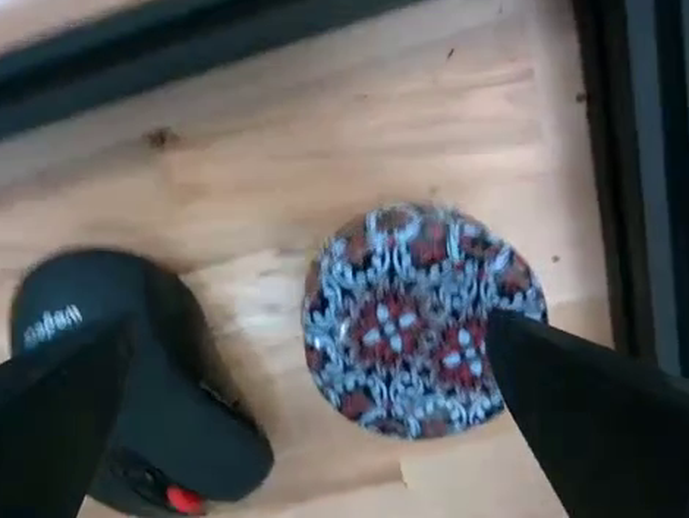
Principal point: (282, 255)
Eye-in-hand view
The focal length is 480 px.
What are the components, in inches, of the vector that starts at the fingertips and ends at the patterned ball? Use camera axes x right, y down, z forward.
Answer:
(0.8, -0.5, 0.2)
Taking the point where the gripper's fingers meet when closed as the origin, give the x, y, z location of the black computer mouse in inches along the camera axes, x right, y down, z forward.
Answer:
(-1.5, 1.7, 1.4)
